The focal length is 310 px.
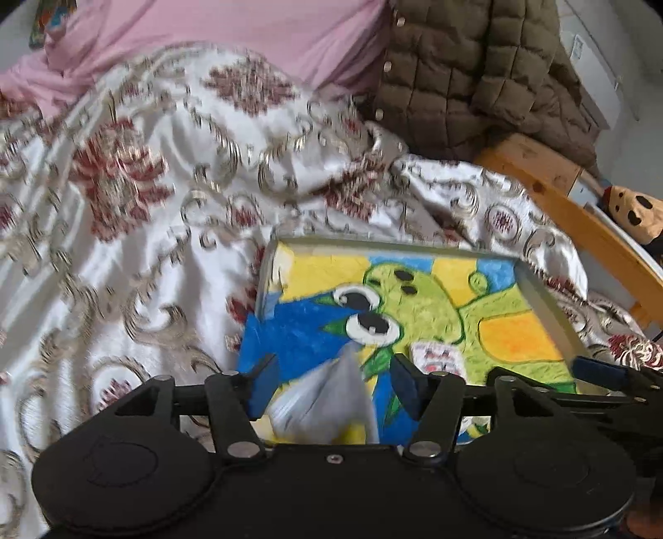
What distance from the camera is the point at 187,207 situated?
366 mm

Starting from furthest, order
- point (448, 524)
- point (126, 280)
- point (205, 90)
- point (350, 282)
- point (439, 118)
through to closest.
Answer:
point (439, 118) → point (205, 90) → point (350, 282) → point (126, 280) → point (448, 524)

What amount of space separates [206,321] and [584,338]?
1.430ft

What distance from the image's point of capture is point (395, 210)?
52.3cm

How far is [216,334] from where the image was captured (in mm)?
260

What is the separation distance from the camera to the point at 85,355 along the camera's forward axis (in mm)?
176

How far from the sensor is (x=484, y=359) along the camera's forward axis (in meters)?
0.289

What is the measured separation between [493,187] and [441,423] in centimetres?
55.5

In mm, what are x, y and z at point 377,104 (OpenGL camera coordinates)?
(106, 461, -684)

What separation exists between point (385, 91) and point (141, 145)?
59.9 centimetres

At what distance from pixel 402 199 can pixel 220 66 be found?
43.1cm

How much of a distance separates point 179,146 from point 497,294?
474 millimetres

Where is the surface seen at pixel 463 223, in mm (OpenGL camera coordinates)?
(223, 111, -505)

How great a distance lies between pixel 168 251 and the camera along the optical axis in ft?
1.004

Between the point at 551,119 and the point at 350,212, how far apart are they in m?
0.576

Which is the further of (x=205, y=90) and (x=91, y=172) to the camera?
(x=205, y=90)

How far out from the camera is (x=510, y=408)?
0.236 feet

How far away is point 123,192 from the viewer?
31.3 centimetres

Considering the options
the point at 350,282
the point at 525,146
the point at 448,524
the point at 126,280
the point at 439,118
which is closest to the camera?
the point at 448,524

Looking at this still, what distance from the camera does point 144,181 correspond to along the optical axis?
331 mm

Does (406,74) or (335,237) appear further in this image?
(406,74)

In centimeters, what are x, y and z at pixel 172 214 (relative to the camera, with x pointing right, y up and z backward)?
(-21.0, 9.2, -35.2)
